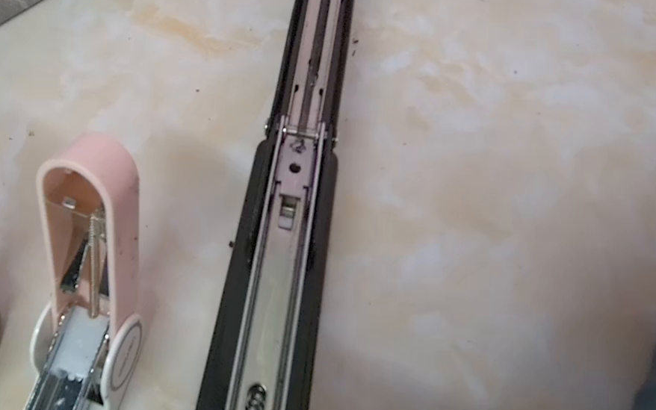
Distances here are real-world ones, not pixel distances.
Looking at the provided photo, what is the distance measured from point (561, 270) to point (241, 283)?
11.4 centimetres

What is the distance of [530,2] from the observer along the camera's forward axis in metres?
0.25

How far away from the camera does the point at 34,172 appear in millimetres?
183

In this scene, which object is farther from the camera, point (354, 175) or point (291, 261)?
point (354, 175)

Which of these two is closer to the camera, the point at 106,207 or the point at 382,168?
the point at 106,207

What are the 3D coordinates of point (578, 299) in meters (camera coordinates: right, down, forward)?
(0.082, 0.031, 0.194)

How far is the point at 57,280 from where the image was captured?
134 millimetres

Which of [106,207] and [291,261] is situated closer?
[106,207]

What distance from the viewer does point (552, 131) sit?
0.22 metres

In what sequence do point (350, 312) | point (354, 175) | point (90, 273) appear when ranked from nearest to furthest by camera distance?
point (90, 273)
point (350, 312)
point (354, 175)

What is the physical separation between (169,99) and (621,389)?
0.19 metres

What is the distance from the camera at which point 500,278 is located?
193 millimetres

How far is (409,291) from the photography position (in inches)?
7.33

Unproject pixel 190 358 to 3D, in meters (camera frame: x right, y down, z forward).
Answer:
(-0.048, 0.049, 0.165)

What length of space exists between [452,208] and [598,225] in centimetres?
5.1

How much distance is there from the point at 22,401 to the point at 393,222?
5.65 inches

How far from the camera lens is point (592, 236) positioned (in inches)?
8.06

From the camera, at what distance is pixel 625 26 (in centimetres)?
24.9

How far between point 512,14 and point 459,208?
9.6 cm

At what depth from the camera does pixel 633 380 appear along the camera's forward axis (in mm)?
186

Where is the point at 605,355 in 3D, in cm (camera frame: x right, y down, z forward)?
(8.8, 4.7, 18.7)

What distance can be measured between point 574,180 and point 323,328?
111mm

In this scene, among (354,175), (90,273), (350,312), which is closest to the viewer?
(90,273)
